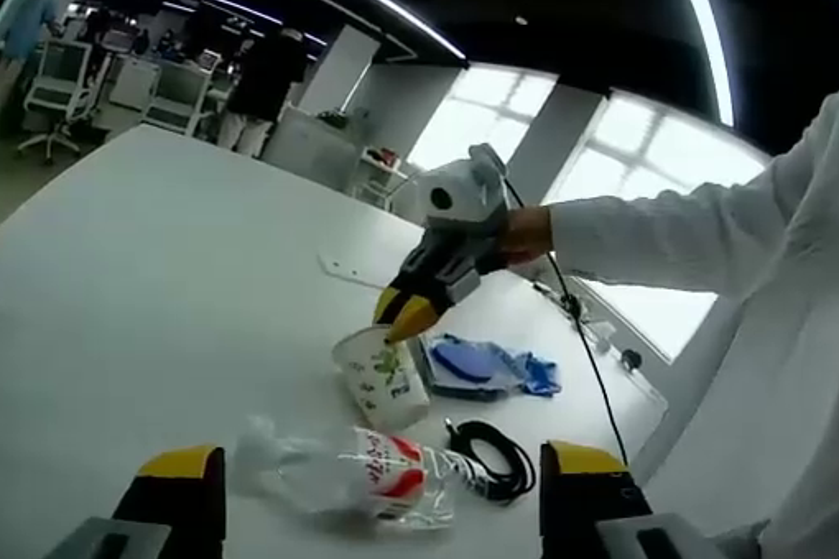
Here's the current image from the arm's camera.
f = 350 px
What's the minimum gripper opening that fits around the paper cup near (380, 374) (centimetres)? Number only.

5.9

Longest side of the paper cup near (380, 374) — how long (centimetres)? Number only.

9.0

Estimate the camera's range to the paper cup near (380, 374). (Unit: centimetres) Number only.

28.0

